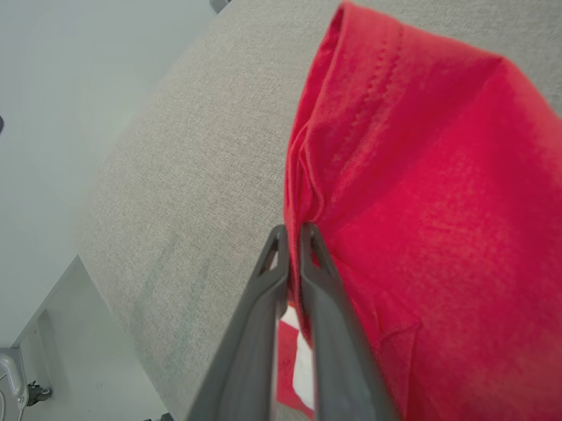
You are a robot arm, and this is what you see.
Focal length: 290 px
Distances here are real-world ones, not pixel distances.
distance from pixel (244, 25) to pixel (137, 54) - 0.63m
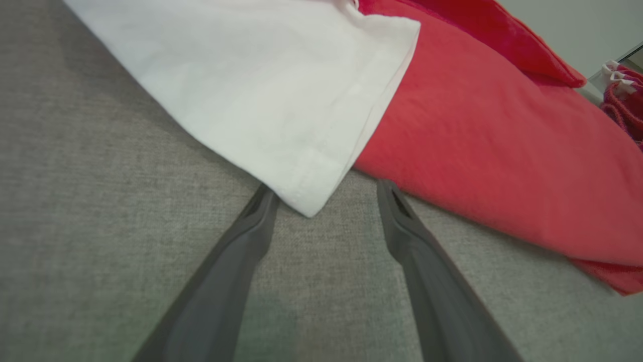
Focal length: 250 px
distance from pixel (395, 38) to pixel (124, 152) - 0.14m
